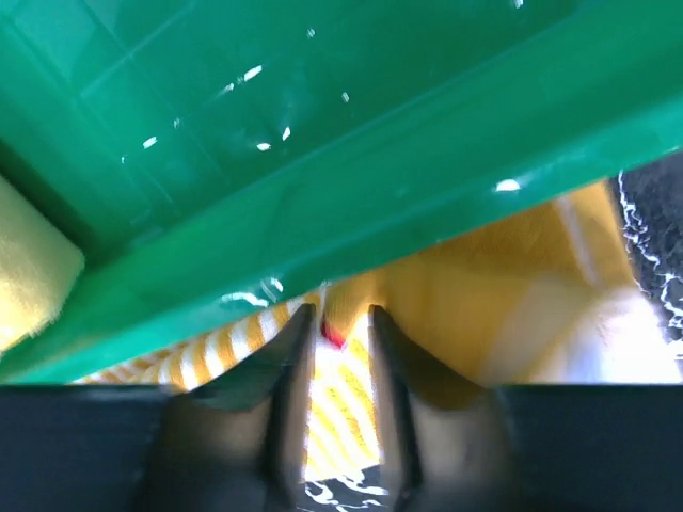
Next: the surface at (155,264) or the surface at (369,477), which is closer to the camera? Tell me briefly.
Looks like the surface at (155,264).
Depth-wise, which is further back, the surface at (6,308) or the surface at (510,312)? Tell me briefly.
I'd go with the surface at (6,308).
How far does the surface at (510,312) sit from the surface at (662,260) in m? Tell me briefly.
Close to 0.090 meters.
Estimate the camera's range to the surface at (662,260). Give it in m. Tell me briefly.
Close to 0.163 meters.
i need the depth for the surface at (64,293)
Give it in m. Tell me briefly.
About 0.158 meters from the camera.
